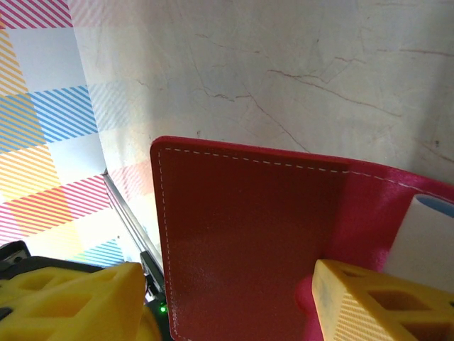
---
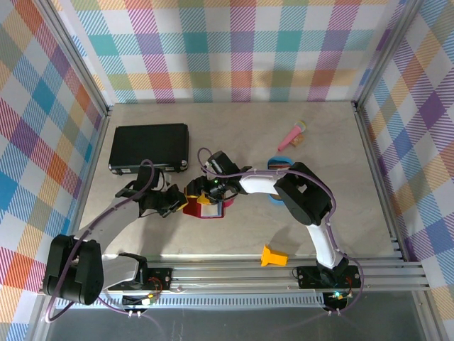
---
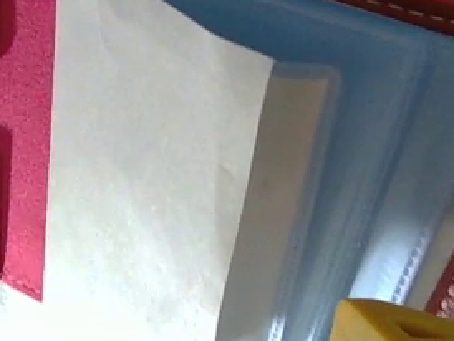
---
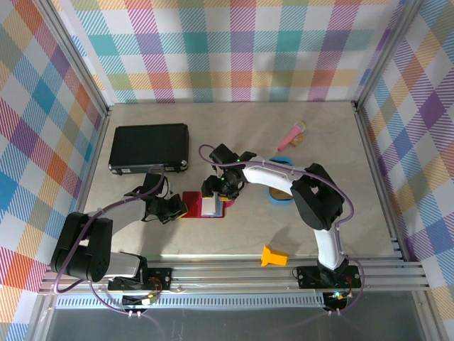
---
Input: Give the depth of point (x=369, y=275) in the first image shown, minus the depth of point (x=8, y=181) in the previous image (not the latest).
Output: -7.6 centimetres
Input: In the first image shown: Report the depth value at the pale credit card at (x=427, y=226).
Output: 6.6 centimetres
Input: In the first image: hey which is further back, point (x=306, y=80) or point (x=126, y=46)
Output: point (x=126, y=46)
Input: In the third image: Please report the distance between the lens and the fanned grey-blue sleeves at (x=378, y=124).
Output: 10.7 centimetres
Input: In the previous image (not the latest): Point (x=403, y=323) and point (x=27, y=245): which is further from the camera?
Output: point (x=27, y=245)
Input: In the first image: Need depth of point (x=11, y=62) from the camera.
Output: 40.2 centimetres
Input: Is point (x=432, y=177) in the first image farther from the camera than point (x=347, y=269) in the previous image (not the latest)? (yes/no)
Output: no
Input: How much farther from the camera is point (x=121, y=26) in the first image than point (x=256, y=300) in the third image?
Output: 8.8 centimetres
